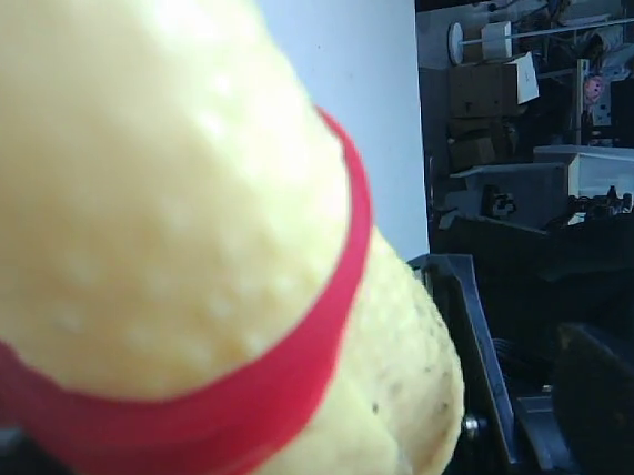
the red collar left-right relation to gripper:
left
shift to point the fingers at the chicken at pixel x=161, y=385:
left: 0.026 metres, up: 0.031 metres
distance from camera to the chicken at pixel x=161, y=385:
0.069 metres
